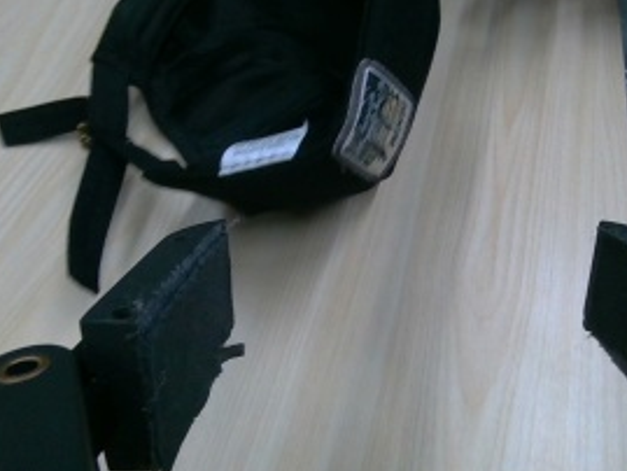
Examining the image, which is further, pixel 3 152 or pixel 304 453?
pixel 3 152

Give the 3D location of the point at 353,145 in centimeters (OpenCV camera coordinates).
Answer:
(1.4, -3.1, 17.1)

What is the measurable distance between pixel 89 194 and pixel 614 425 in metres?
0.241

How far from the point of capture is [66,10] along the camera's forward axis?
1.128ft

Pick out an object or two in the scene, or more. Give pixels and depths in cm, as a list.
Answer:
- cap (269, 68): 28.8 cm

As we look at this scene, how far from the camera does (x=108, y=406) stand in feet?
0.233

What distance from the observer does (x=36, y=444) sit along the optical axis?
2.21 inches

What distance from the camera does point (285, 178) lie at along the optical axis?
0.646 ft

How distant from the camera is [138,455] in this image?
73mm

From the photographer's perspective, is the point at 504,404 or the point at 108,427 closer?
the point at 108,427

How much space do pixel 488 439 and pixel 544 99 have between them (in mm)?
195

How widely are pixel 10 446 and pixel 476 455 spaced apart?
0.167 meters

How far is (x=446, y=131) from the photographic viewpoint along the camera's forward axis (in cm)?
27.0

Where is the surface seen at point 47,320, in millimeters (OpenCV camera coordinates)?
(-110, 35, 224)

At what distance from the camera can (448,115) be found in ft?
0.907

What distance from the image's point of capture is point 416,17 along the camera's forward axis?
187 mm

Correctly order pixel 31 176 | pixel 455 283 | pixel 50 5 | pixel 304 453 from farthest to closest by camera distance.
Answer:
pixel 50 5
pixel 31 176
pixel 455 283
pixel 304 453

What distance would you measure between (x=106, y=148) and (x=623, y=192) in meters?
0.254
